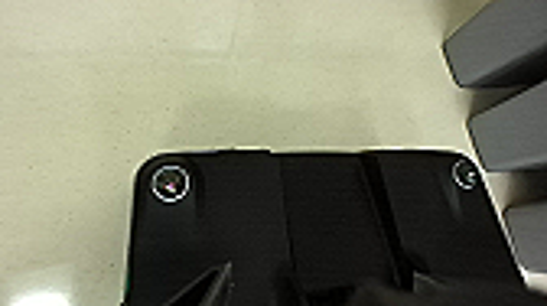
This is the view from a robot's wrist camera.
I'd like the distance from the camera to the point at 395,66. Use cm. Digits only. 100.6
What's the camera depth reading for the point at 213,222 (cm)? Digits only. 44.1
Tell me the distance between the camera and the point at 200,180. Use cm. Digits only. 45.7
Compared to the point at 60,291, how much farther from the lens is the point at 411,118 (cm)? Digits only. 34.7
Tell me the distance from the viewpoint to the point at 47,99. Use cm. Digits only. 70.9
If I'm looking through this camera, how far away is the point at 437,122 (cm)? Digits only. 98.5
